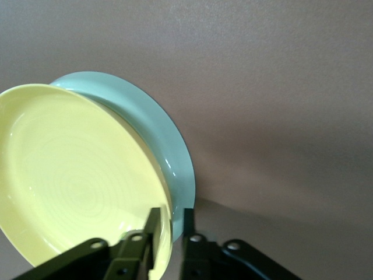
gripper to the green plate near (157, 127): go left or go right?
Looks like left.

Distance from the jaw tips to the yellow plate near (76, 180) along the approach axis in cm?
3.2cm along the approach axis.

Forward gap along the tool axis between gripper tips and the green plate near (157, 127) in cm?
1.8cm more.

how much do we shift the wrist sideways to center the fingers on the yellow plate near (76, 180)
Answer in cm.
My estimate is 8.5cm left.

